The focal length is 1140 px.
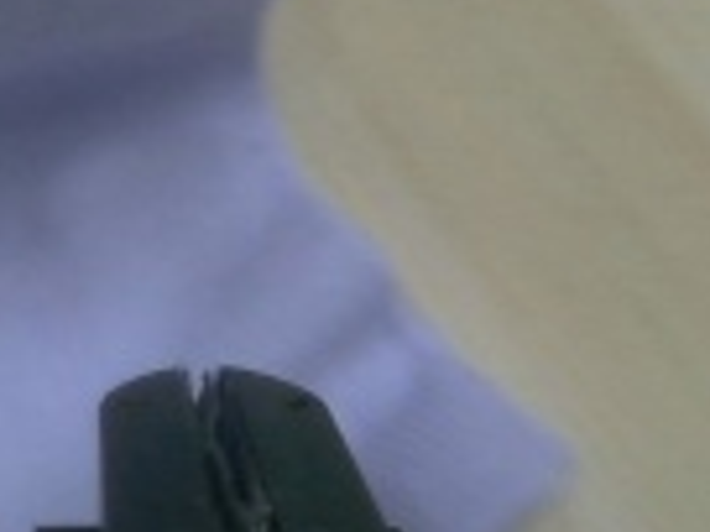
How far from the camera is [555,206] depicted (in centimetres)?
16.2

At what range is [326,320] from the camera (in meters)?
0.13

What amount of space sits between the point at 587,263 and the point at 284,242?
1.66 inches

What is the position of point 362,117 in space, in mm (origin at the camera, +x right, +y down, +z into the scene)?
(0, -20, 163)

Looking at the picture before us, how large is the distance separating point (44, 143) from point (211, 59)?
2.4 cm

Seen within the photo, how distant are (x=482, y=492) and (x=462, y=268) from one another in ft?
0.10

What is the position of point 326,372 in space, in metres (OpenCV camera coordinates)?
(-0.003, 0.012, 0.130)

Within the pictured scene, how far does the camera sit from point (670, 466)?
14.5 cm

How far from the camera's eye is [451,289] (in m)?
0.15

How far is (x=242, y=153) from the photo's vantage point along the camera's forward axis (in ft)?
0.49

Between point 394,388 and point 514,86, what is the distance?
57mm

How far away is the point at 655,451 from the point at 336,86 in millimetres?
64

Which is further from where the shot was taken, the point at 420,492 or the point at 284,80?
the point at 284,80

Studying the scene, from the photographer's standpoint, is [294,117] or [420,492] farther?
[294,117]

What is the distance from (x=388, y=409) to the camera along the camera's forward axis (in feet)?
0.43

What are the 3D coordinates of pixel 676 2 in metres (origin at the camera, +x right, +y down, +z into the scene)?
(0.045, -0.038, 0.187)

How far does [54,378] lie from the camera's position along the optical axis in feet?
0.40

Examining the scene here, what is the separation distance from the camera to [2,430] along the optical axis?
115 mm

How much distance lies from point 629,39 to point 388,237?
0.171 ft

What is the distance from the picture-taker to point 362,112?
0.537ft
